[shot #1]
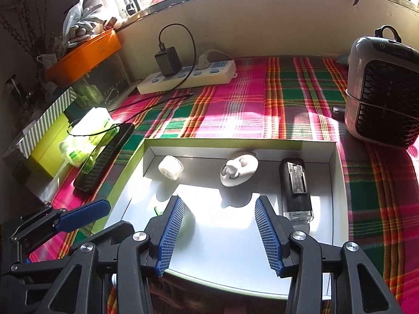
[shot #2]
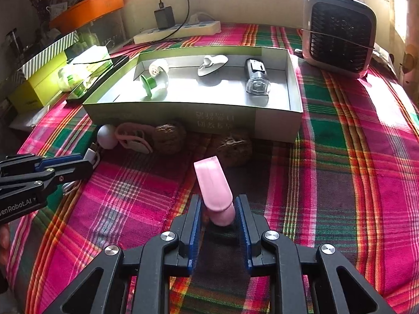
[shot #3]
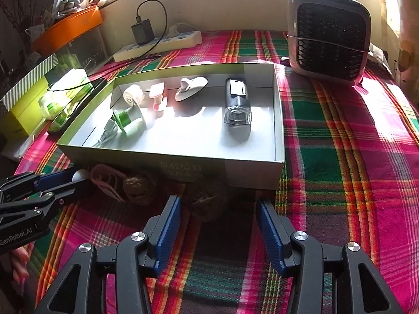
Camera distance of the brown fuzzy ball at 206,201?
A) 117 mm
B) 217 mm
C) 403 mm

A) 117 mm

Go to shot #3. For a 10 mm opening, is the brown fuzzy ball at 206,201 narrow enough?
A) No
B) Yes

A) No

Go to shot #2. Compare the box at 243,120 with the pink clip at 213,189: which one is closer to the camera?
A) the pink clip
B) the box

A) the pink clip

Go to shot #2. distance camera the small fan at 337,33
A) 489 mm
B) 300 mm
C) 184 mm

C) 184 mm

